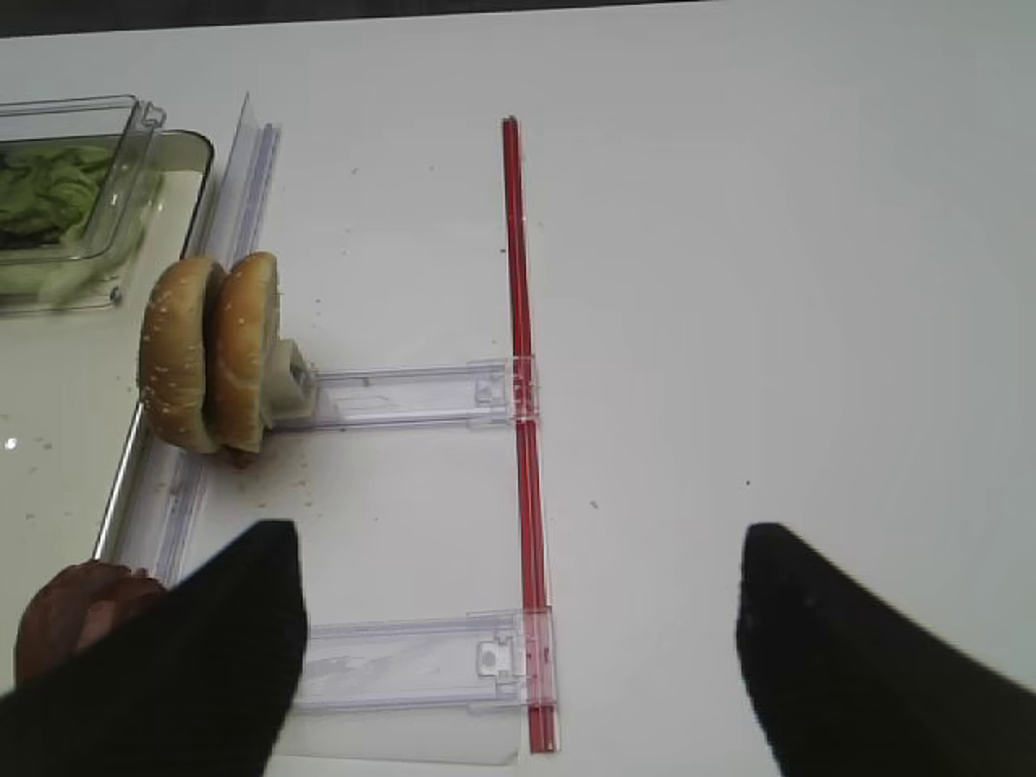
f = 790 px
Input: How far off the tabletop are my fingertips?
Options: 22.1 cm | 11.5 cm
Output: 22.1 cm
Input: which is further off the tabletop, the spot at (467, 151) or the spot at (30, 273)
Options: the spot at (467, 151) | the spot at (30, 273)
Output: the spot at (30, 273)
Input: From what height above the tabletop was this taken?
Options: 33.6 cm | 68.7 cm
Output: 33.6 cm
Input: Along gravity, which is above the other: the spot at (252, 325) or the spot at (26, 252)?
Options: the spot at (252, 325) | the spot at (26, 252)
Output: the spot at (252, 325)
